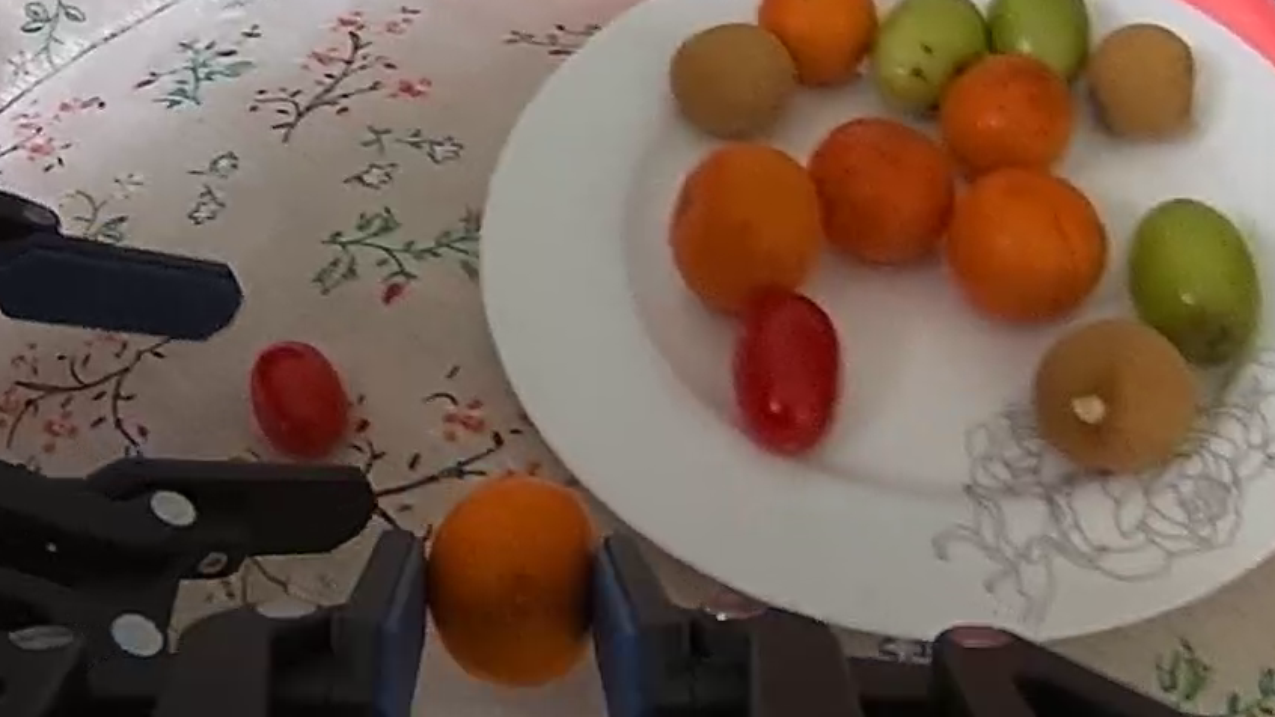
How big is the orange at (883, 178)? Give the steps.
Real span: about 3.1 cm
Edge pixels: (867, 117), (906, 263)
Span in pixels = sqrt((906 - 867)^2 + (263 - 117)^2) = 151 px
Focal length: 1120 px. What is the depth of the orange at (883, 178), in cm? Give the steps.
Distance from the camera = focal length * real span / span in pixels = 1120 * 3.1 / 151 = 23.0 cm
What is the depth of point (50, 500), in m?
0.15
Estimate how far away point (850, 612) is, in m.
0.17
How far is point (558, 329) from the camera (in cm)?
22.8
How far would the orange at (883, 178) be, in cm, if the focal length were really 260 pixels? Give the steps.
Distance from the camera = focal length * real span / span in pixels = 260 * 3.1 / 151 = 5.3 cm
